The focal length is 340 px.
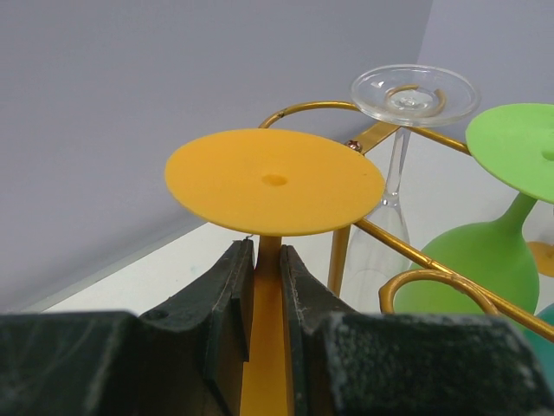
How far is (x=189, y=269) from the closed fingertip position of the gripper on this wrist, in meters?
0.413

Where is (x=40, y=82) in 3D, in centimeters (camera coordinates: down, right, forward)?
(-13.9, -26.1, 36.3)

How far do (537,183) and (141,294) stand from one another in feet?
1.616

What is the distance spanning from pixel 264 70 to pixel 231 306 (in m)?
0.537

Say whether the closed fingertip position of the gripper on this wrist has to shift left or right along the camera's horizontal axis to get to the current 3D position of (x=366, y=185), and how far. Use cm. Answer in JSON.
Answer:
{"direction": "right", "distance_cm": 3.4}

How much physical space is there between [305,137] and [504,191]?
0.677 meters

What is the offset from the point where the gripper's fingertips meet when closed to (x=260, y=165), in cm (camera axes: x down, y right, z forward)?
(-3.3, -0.3, -2.5)

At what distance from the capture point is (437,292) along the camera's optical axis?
210 millimetres

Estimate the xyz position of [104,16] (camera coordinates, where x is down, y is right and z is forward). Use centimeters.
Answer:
(-21.5, -19.5, 36.9)

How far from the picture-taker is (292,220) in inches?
3.93

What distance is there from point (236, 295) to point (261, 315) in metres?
0.045

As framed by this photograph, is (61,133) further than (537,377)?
Yes

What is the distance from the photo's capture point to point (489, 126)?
16.2 cm

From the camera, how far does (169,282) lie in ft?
1.679

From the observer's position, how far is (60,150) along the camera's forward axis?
41.4 cm

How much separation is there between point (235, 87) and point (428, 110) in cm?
41.0

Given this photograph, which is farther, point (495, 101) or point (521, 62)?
point (495, 101)

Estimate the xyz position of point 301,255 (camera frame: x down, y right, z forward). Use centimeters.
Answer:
(7.1, 3.4, 55.0)

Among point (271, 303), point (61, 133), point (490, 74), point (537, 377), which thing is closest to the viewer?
point (537, 377)

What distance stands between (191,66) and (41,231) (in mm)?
304

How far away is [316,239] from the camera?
0.576 metres

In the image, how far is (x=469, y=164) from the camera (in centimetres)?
73.5

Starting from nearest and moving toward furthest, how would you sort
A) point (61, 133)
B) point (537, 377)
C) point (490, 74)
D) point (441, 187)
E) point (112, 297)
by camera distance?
point (537, 377), point (61, 133), point (112, 297), point (441, 187), point (490, 74)

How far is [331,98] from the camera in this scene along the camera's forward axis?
2.329ft

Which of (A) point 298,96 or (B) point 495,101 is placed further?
(B) point 495,101

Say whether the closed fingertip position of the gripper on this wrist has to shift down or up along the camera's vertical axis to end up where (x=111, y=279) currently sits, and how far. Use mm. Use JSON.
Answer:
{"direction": "down", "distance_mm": 88}

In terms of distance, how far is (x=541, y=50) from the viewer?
0.671 m
